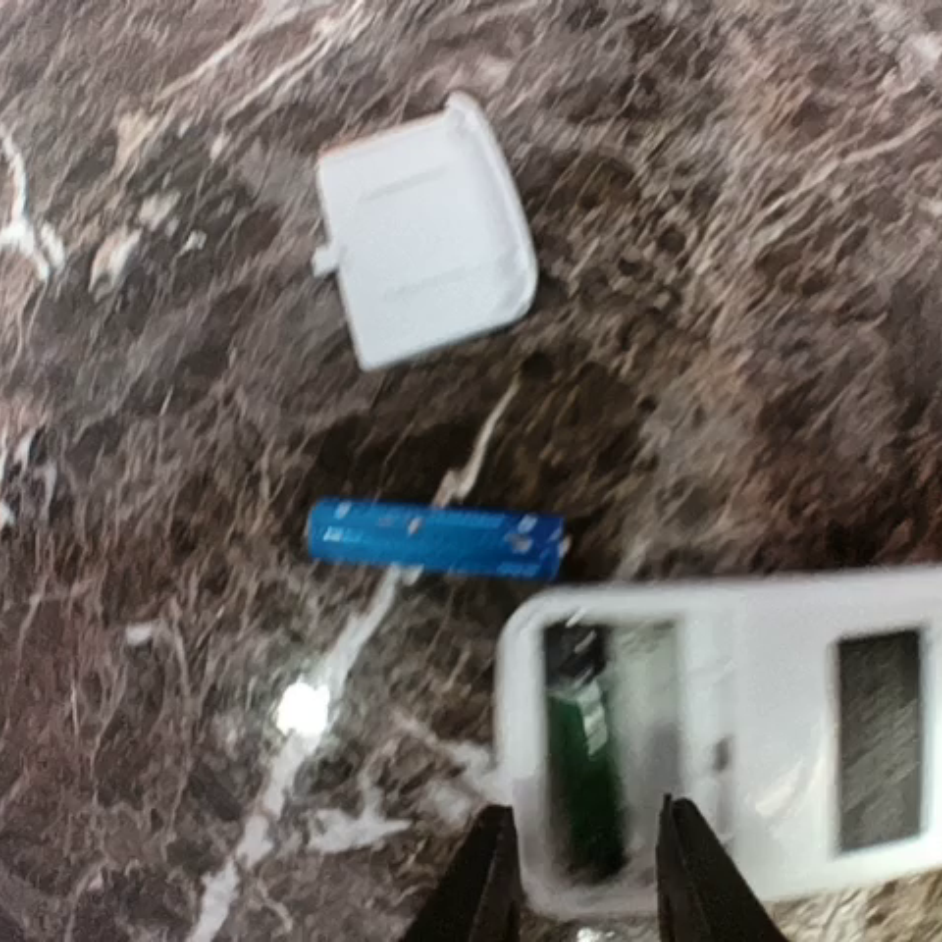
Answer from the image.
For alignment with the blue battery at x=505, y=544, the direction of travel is left.
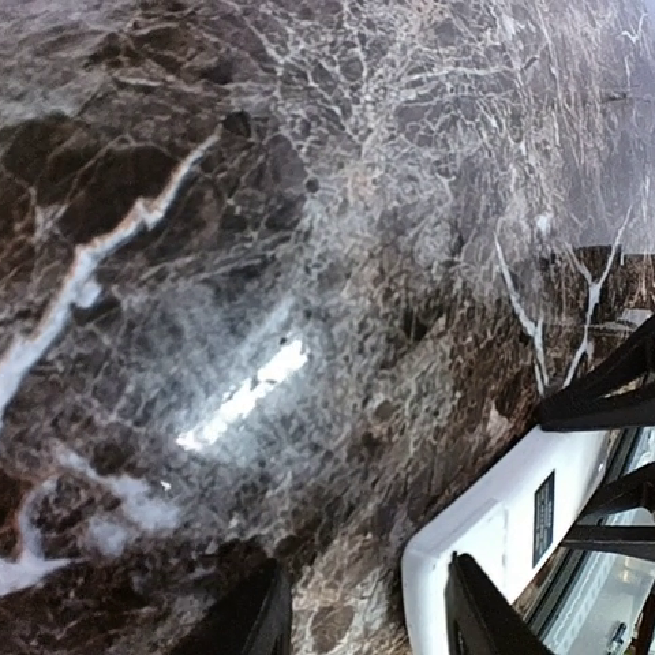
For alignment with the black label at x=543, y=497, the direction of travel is right.
